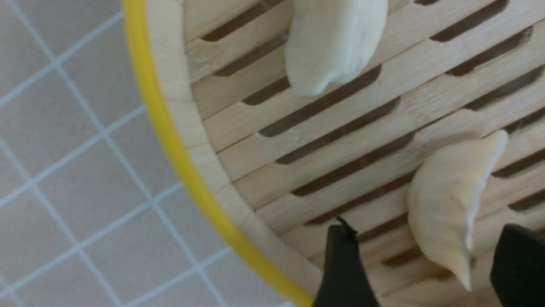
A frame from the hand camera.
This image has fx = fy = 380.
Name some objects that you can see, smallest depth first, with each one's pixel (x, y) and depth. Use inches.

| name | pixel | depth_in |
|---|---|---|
| white dumpling | [328, 41] | 5.0 |
| white dumpling | [444, 195] | 5.3 |
| bamboo steamer basket | [270, 167] | 5.8 |

